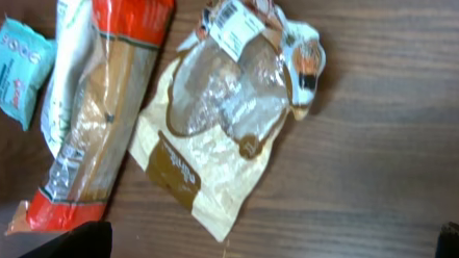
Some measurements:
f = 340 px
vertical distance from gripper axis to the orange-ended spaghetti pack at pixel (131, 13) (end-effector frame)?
30 millimeters up

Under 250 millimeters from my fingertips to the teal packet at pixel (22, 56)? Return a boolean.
false

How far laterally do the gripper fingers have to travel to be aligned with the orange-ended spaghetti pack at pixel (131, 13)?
129 millimeters left

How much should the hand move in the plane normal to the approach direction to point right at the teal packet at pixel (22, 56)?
299 millimeters left, 29 millimeters down

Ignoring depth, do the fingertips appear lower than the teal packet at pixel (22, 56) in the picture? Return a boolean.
true

